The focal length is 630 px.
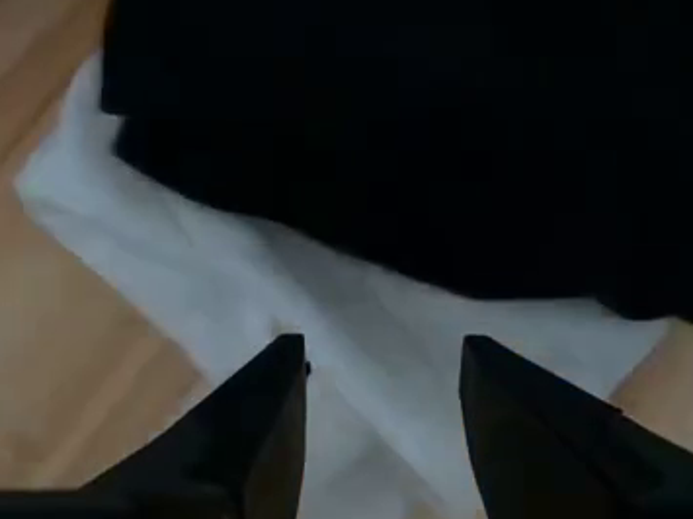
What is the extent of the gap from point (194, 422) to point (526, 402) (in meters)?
0.04

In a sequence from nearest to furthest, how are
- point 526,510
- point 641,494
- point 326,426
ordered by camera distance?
point 641,494
point 526,510
point 326,426

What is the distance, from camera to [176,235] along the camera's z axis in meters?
0.23

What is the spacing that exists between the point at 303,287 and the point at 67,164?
0.334 feet

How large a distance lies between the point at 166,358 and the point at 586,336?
0.505 ft

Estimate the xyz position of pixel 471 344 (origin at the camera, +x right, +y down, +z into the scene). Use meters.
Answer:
(0.020, 0.014, 0.103)

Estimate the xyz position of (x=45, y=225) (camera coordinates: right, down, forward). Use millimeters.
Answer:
(-114, -13, 238)

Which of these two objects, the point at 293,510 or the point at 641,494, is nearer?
the point at 641,494

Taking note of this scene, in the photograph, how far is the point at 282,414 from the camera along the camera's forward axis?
0.08 metres

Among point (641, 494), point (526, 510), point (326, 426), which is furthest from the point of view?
point (326, 426)

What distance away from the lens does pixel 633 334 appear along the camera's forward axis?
23.5cm

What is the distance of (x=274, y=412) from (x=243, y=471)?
0.01 metres

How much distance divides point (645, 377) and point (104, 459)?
20.3 centimetres

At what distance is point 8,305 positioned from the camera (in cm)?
23.1

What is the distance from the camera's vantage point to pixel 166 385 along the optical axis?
9.03 inches

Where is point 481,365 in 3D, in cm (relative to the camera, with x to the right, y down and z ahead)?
(2.0, 1.6, 9.5)

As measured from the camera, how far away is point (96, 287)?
0.23 metres

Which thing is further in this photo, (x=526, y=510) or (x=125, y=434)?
(x=125, y=434)

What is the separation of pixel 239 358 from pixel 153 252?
5.1 cm

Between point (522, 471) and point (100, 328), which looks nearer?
point (522, 471)

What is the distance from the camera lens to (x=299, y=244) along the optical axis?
8.85 inches

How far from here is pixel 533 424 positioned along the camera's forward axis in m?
0.08

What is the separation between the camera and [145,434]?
22.5 centimetres
